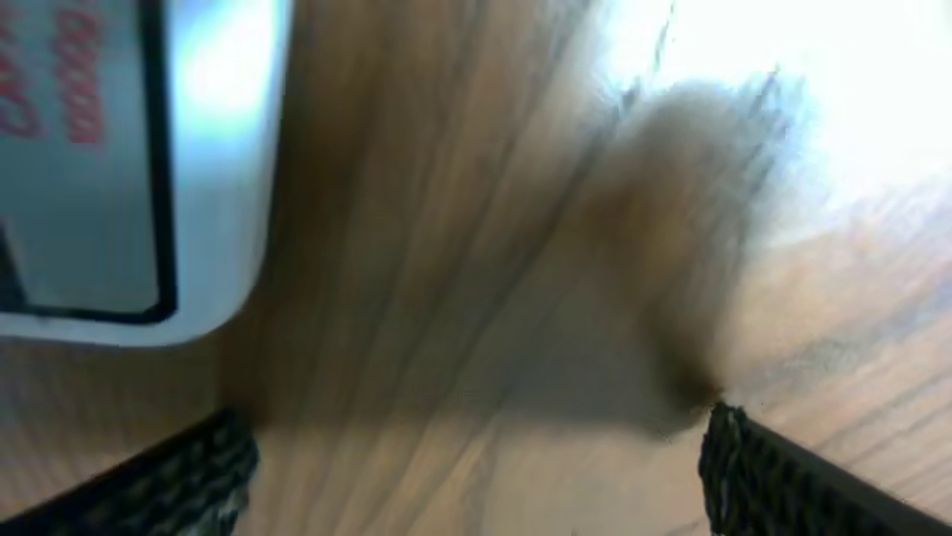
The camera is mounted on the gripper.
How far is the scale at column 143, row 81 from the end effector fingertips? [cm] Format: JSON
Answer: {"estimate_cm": 7.9}
